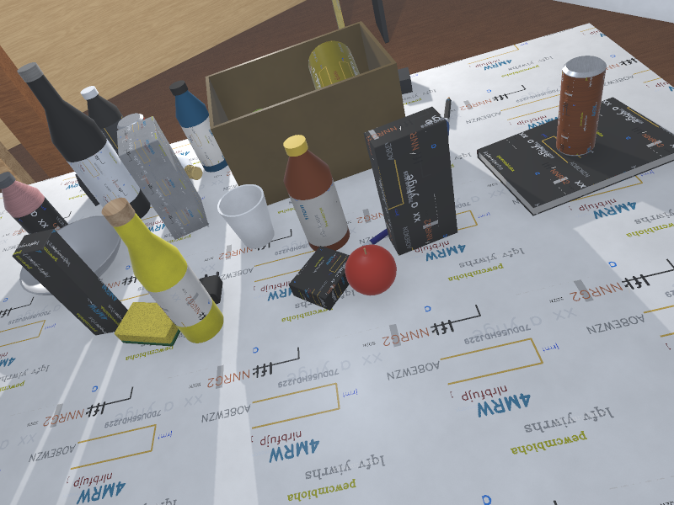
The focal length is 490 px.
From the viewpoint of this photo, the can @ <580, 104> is sixty-seven centimetres away.
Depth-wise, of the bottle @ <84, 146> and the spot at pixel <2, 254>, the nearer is the bottle @ <84, 146>.
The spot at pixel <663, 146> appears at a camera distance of seventy centimetres.
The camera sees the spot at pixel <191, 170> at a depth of ninety-three centimetres.
